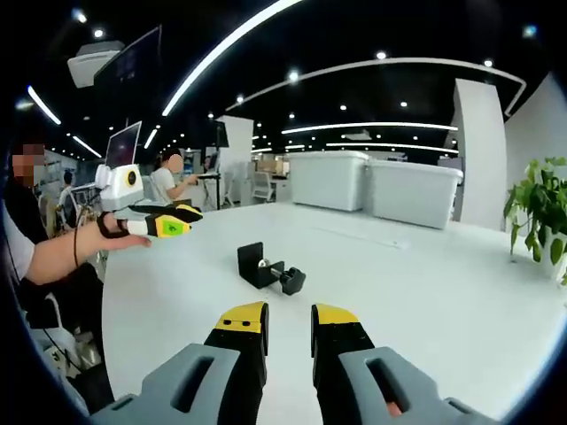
| camera range to the white desk at (400, 300) | 22 cm |
| the spot at (217, 158) range from camera | 181 cm |
| the white desk at (400, 300) distance from the person at (170, 177) | 179 cm |
| distance from the spot at (265, 136) to the black clamp fixture at (268, 271) | 551 cm |
| viewer distance to the person at (170, 177) | 141 cm |
| the black clamp fixture at (268, 271) camera depth | 27 cm |
| deeper object, the spot at (392, 117) vs the spot at (296, 114) | the spot at (296, 114) |
